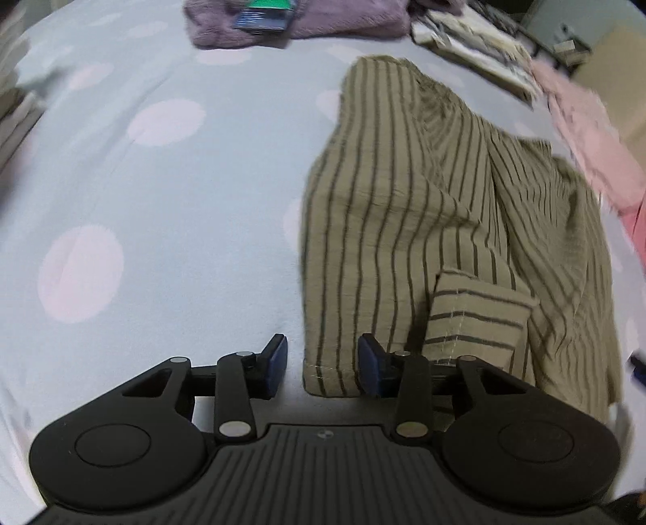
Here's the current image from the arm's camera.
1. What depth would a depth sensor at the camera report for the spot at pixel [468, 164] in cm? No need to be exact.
Approximately 26 cm.
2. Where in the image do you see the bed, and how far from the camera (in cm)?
[161, 194], 19 cm
